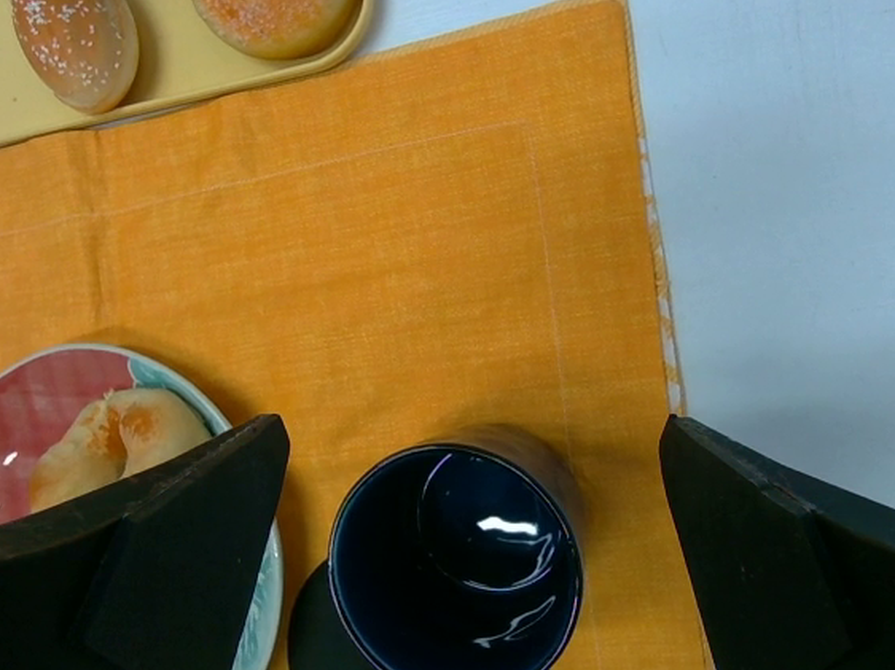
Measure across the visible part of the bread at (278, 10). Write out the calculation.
True size ≈ 7.4 cm
Endpoints: (196, 10), (352, 10)
Apparent size = 352 - 196 = 156 px
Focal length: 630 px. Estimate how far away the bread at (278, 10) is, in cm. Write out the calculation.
Depth = focal length · true size / apparent size = 630 · 7.4 / 156 = 29.9 cm
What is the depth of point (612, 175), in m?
0.278
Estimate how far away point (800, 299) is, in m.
0.264
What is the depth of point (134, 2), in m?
0.334
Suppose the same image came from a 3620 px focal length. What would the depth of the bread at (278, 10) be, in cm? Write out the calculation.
Depth = focal length · true size / apparent size = 3620 · 7.4 / 156 = 171.7 cm
